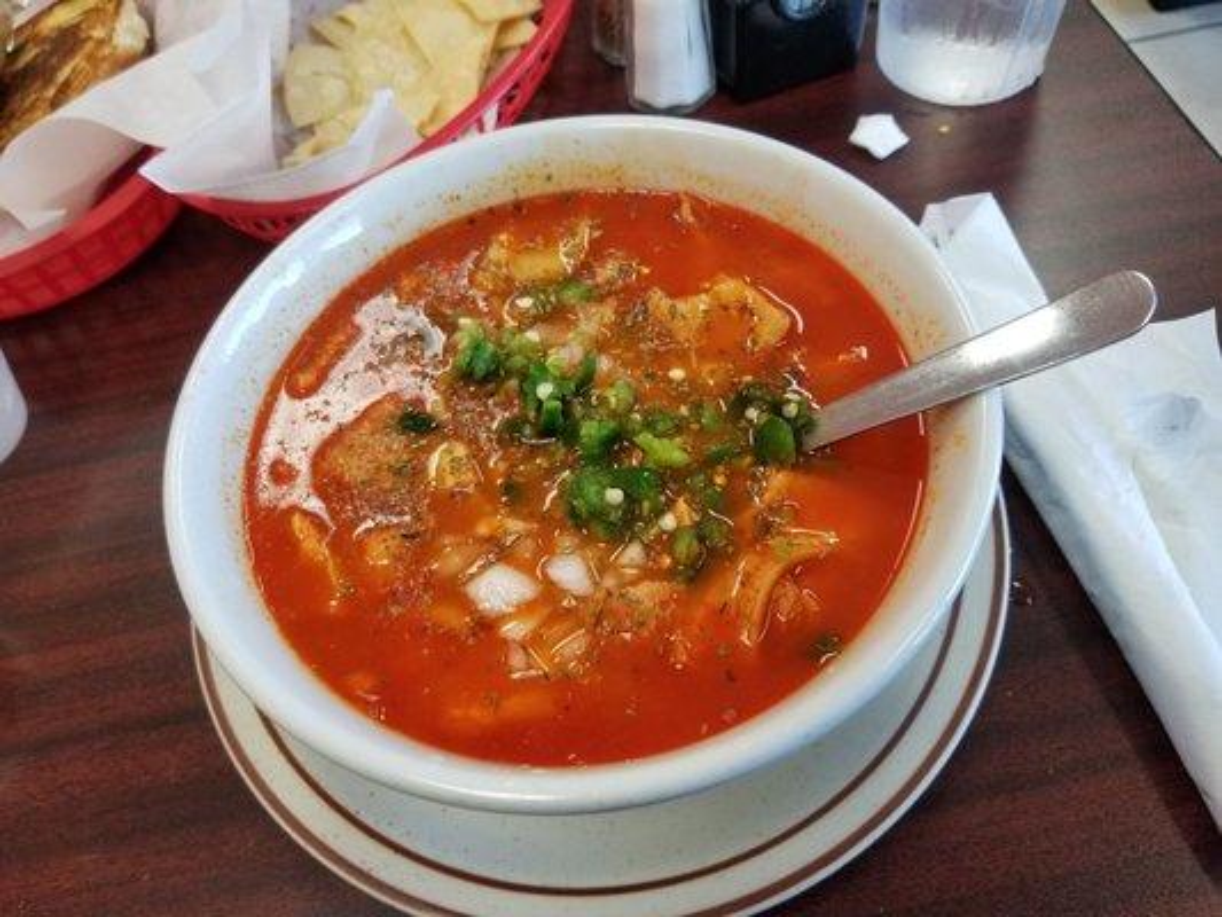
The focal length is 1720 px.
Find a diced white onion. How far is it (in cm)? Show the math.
Location: (500, 590)
Endpoints: (466, 592), (537, 585)
Apparent size = √((537 - 466)² + (592 - 585)²) = 71 px
Actual size ≈ 1.6 cm
Depth = focal length · actual size / apparent size = 1720 · 1.6 / 71 = 38.8 cm
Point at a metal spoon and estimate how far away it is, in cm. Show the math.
Location: (996, 354)
Endpoints: (803, 441), (1152, 290)
Apparent size = √((1152 - 803)² + (441 - 290)²) = 380 px
Actual size ≈ 8.0 cm
Depth = focal length · actual size / apparent size = 1720 · 8.0 / 380 = 36.2 cm
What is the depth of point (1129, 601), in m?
0.388
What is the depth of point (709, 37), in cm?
51.2
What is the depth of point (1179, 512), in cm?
40.5
